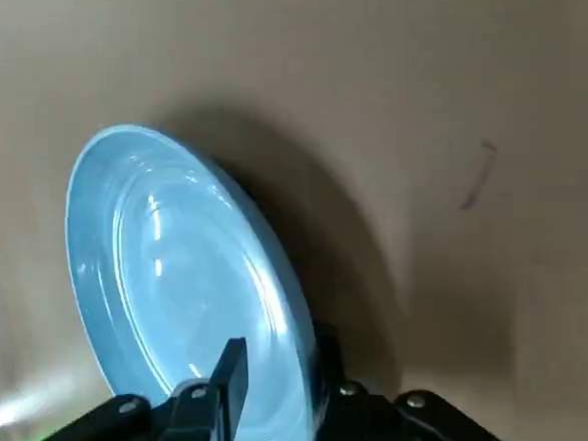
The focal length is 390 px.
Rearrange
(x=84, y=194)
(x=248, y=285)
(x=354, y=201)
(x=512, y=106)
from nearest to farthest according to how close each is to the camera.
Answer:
(x=512, y=106) < (x=354, y=201) < (x=248, y=285) < (x=84, y=194)

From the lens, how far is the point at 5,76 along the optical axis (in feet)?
1.020

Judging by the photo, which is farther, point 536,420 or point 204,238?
point 204,238

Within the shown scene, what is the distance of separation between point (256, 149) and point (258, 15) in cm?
4.9

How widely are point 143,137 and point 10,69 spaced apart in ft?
0.643

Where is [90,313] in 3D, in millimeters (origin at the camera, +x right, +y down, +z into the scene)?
(-136, 62, 263)

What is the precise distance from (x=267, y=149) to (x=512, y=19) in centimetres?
9.1

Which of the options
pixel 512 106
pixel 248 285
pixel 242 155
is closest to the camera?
pixel 512 106

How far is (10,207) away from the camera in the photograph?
384 mm

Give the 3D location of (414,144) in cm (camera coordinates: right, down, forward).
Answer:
(3.6, -2.3, 11.5)

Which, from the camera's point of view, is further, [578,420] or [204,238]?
[204,238]

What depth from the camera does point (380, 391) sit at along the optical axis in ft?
0.478

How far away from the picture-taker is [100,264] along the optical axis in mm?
260

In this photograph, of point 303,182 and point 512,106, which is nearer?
point 512,106

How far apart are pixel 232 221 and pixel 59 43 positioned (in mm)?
168

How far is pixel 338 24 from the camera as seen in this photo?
123mm

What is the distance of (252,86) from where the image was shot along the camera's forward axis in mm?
151

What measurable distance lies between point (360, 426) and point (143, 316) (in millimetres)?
211

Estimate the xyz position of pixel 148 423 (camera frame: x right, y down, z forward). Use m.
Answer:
(-0.039, 0.054, 0.104)

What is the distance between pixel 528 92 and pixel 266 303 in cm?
13.7

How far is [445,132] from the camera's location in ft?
0.357

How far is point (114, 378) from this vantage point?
0.255 meters

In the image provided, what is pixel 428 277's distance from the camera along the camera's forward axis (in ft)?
0.402
